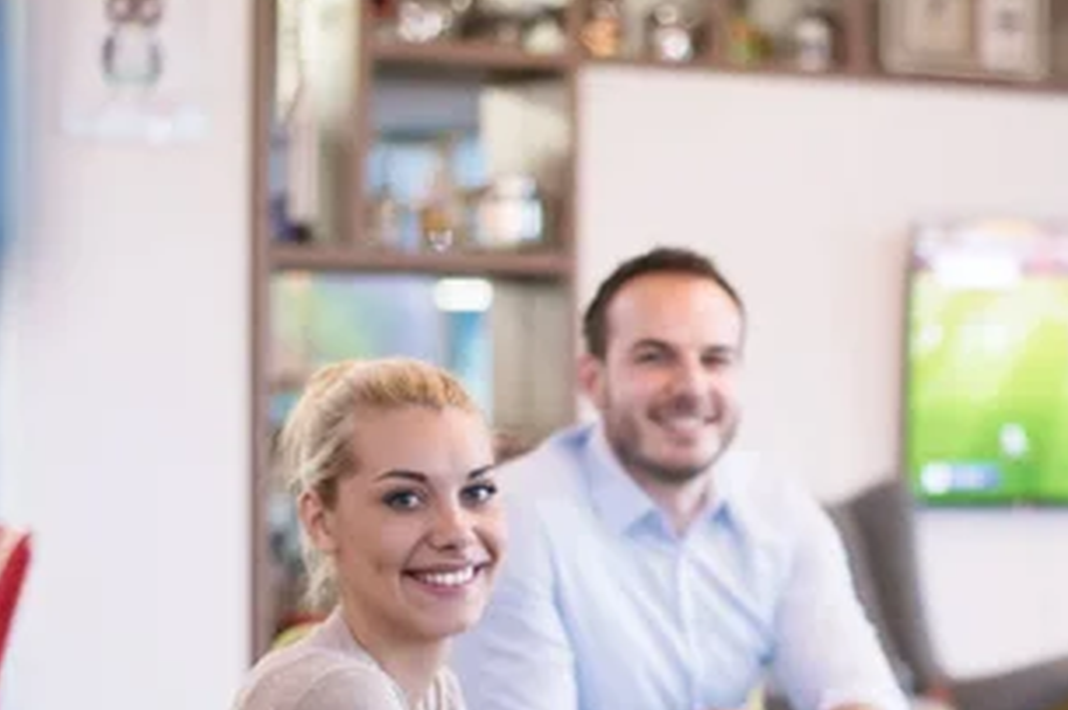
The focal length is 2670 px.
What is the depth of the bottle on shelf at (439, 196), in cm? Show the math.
Edges: (439, 141), (439, 251)
Physical size ≈ 18.9 cm
Size in pixels = 251 − 141 = 110 px
Distance from the camera = focal length × physical size / size in pixels = 2670 × 18.9 / 110 = 458.8 cm
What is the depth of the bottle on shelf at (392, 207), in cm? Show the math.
Edges: (391, 175), (392, 247)
Physical size ≈ 12.3 cm
Size in pixels = √((392 − 391)² + (247 − 175)²) = 72 px
Distance from the camera = focal length × physical size / size in pixels = 2670 × 12.3 / 72 = 456.1 cm
